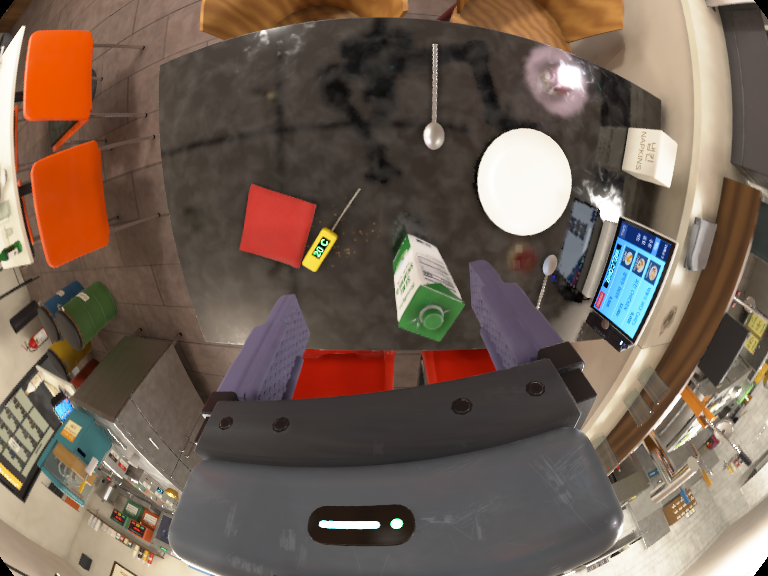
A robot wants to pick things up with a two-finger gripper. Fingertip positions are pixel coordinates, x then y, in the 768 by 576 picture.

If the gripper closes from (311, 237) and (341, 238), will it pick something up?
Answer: Yes

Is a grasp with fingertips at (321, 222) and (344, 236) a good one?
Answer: Yes

